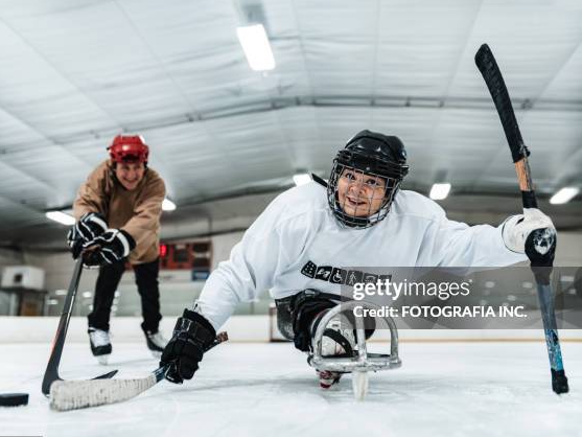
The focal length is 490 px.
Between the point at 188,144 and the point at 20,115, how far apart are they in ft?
7.61

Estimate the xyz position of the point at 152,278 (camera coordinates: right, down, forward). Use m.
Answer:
(-0.81, 0.35, 2.87)

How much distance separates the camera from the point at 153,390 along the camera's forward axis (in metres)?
1.43

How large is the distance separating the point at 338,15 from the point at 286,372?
365 cm

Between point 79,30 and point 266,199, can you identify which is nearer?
point 79,30

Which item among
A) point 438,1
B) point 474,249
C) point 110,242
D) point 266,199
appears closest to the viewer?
point 474,249

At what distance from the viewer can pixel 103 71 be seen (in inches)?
213

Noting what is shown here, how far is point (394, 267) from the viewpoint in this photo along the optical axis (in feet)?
5.44

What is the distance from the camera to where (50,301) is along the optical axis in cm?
807

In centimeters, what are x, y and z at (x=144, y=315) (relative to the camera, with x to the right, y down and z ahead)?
(-85, 56, 286)

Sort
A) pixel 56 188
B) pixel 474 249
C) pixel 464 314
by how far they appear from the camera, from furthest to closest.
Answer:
pixel 56 188, pixel 464 314, pixel 474 249

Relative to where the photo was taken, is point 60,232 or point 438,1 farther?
point 60,232

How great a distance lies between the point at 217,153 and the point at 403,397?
707cm

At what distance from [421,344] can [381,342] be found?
797mm

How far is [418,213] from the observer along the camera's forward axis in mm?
1632

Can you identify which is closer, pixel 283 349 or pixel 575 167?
pixel 283 349

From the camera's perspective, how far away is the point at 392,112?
263 inches

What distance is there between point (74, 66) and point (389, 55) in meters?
3.37

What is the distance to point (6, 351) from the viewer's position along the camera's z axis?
4.35 m

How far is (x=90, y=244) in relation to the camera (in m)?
1.99

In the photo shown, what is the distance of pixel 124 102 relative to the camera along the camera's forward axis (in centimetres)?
615

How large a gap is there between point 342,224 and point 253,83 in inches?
191

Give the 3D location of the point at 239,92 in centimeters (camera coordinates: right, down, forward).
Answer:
(-65, -159, 622)
